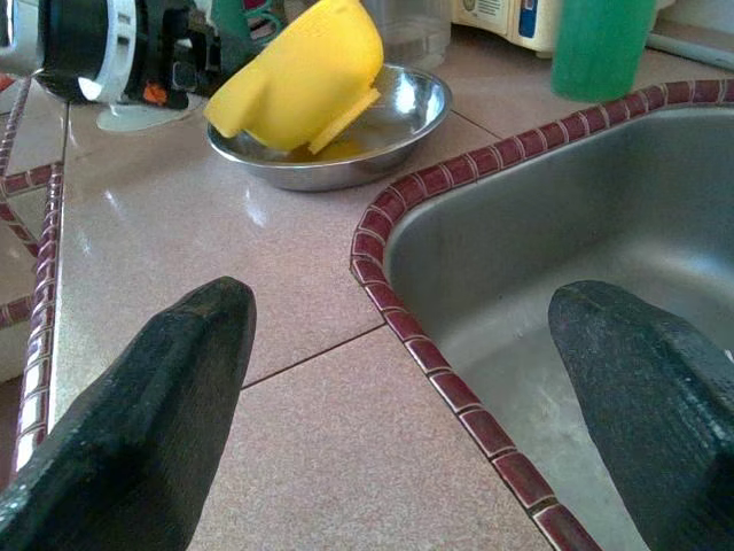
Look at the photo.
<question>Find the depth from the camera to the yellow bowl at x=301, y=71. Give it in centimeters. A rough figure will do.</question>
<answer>It's roughly 26 centimeters from the lens.</answer>
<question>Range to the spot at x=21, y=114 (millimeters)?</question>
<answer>467 millimeters or so.</answer>
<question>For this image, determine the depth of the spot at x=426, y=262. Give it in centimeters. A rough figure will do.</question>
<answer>Maybe 30 centimeters.</answer>
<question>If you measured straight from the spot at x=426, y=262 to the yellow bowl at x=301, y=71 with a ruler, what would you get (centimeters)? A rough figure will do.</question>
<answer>Estimated: 14 centimeters.</answer>
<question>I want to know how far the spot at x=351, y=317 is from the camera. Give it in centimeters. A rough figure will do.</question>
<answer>Roughly 21 centimeters from the viewpoint.</answer>
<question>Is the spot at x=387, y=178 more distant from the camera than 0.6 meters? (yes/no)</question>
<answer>No.</answer>
